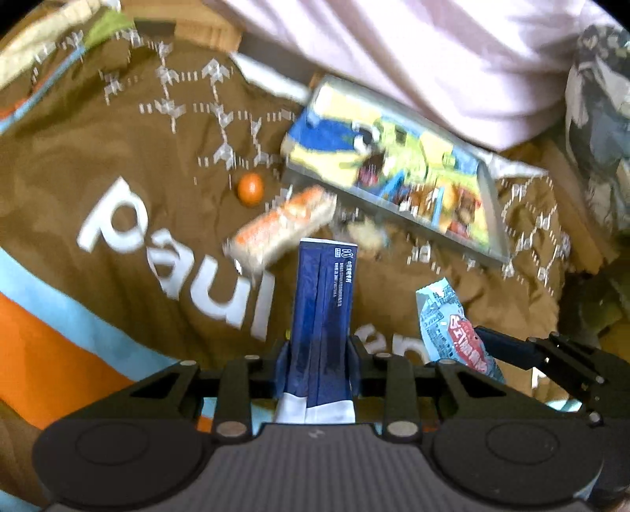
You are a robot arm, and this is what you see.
Input: is the small orange ball located at (250, 189) narrow enough for a gripper opening of 13mm?
A. Yes B. No
Output: B
Input: Depth check: is the colourful tray located at (394, 166) closer to or farther from the camera than the dark blue packet located at (323, 299) is? Pick closer or farther.
A. farther B. closer
Output: A
Input: To get to the brown printed cloth located at (118, 166) in this view, which way must the small orange ball located at (250, 189) slide, left or right?
A. right B. left
Output: B
Input: The colourful tray located at (394, 166) is fixed. To meet it, should the brown printed cloth located at (118, 166) go farther from the camera or closer to the camera? Pick one of those two.
A. farther B. closer
Output: A
Input: With respect to the orange-and-white snack bar located at (284, 229), where is the dark blue packet located at (323, 299) in depth from the camera: farther or closer?
A. closer B. farther
Output: A
Input: Versus the colourful tray located at (394, 166), is the brown printed cloth located at (118, 166) further right or further left in the image?
A. left B. right
Output: A
Input: In image coordinates, is the brown printed cloth located at (118, 166) located right or left of the dark blue packet located at (323, 299)?
A. left B. right
Output: A
Input: Toward which side of the frame must the brown printed cloth located at (118, 166) be moved to get to the orange-and-white snack bar located at (284, 229)? Pick left or right.
A. right B. left
Output: A
